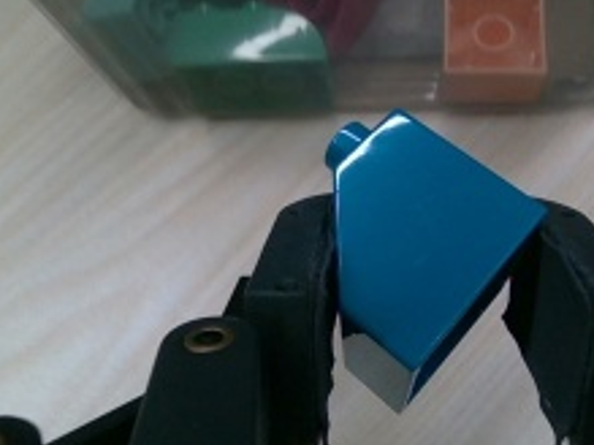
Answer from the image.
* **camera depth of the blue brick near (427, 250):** 9.2cm.
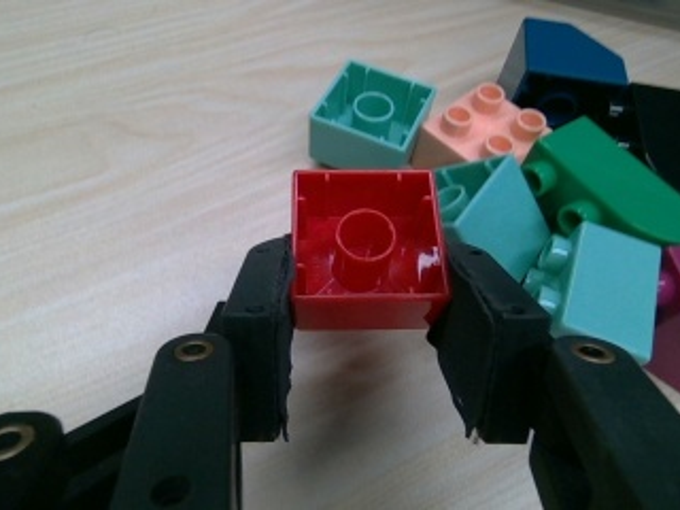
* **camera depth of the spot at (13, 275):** 13.5cm.
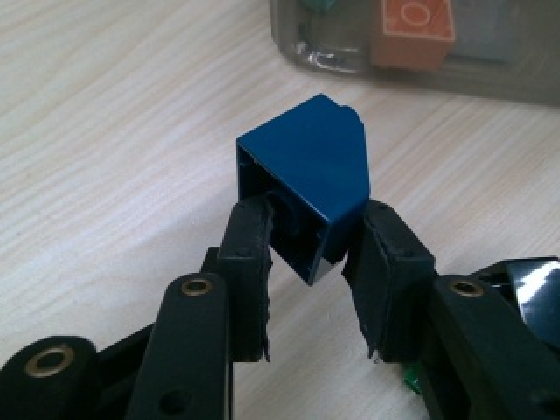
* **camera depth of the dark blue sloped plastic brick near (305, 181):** 9.3cm.
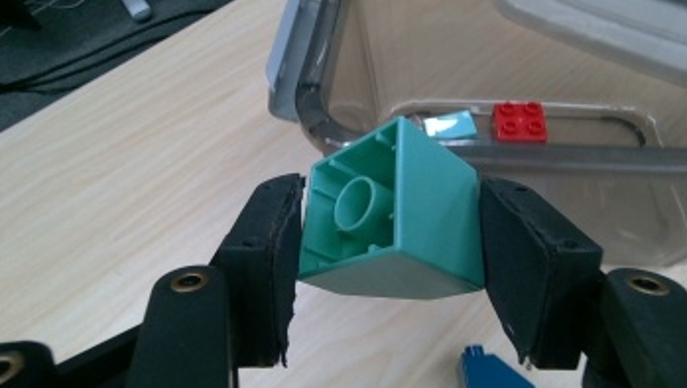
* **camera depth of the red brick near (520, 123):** 28.6cm.
